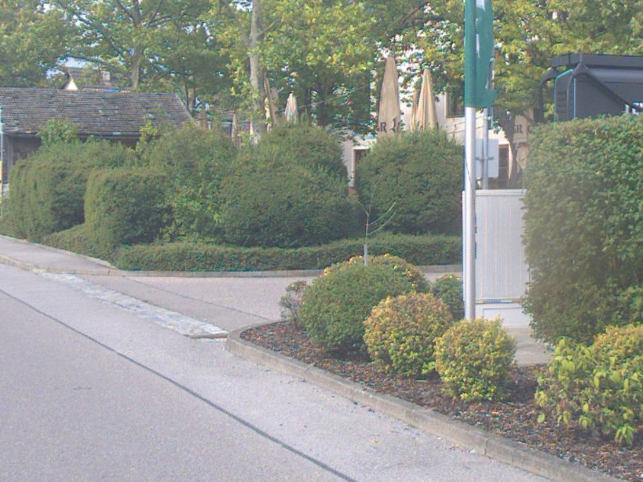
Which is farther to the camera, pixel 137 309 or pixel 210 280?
pixel 210 280

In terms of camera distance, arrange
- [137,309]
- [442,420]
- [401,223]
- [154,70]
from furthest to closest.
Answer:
[154,70] → [401,223] → [137,309] → [442,420]

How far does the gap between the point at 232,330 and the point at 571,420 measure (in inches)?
278

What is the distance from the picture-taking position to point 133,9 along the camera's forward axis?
42559mm

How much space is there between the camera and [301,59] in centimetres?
2929

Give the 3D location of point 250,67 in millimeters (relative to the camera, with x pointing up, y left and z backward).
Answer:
(4145, 1786, -31827)

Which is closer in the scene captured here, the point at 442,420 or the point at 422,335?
the point at 442,420

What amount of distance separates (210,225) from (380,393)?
42.1 ft

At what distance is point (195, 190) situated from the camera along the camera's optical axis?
21213mm

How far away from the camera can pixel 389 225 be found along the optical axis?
73.8ft

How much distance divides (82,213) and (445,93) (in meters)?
19.4

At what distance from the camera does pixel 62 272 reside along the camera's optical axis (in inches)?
877

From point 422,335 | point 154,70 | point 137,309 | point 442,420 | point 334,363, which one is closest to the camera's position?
point 442,420

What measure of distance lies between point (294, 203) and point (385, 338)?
38.6ft

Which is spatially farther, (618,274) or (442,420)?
(618,274)

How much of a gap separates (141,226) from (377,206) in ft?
13.3

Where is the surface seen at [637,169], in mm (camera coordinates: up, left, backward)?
(439, -2028, -8024)

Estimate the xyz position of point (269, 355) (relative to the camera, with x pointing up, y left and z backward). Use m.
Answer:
(-0.94, 0.44, -11.00)

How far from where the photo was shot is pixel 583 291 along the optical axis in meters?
8.54

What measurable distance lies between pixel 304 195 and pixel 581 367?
1410 cm

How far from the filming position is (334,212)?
21.0 metres

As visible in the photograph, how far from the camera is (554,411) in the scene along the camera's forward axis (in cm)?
796

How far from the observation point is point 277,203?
20739 millimetres
